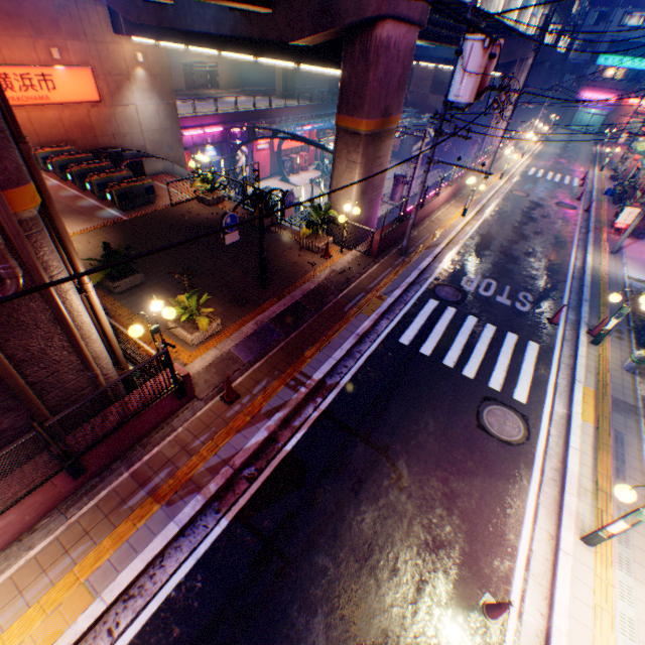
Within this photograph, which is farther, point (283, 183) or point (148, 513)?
point (283, 183)

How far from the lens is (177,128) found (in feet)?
77.2

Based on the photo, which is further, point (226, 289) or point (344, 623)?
point (226, 289)

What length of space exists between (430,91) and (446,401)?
2016 inches

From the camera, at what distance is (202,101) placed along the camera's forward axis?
1687 inches

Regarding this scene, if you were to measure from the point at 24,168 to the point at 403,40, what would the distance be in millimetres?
12697

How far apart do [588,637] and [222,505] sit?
6.86 meters

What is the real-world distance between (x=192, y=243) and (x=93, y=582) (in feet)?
37.9

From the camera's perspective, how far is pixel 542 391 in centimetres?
984

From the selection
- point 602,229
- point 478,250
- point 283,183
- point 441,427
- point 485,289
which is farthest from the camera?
point 283,183

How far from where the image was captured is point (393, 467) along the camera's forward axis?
7.62 m

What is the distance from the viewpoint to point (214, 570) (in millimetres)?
5848

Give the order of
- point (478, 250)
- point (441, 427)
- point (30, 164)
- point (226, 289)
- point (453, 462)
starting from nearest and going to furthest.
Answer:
1. point (30, 164)
2. point (453, 462)
3. point (441, 427)
4. point (226, 289)
5. point (478, 250)

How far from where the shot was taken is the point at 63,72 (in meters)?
17.1

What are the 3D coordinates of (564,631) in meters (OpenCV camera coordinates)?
(4.14, 5.27, 5.50)

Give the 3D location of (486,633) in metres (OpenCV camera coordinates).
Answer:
(2.82, 5.35, 5.55)

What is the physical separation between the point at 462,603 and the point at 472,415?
4.29 metres

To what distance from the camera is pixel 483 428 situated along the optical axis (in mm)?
8641

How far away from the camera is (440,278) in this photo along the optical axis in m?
14.3

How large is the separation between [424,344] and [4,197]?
1052 cm

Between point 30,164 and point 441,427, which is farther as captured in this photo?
point 441,427

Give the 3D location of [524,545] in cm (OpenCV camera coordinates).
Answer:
(415, 458, 662)

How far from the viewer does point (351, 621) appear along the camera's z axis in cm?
550
